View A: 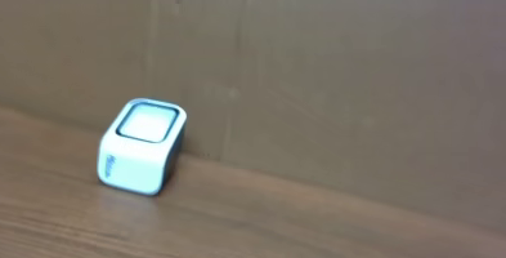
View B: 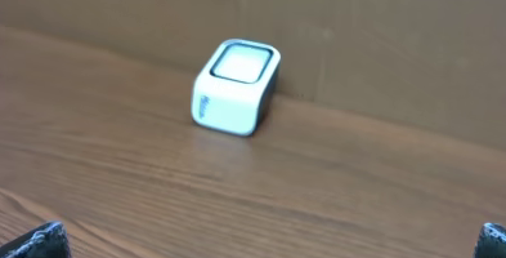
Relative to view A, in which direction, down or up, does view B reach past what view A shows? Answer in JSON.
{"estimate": "down"}
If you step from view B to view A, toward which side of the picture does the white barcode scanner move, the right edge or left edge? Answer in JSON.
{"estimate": "left edge"}
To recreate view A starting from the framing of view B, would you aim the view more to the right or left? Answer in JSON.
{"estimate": "right"}
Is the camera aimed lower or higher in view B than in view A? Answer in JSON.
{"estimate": "lower"}
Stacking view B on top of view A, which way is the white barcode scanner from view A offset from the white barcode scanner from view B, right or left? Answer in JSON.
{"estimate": "left"}
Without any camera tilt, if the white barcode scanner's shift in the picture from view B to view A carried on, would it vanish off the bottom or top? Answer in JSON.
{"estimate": "bottom"}
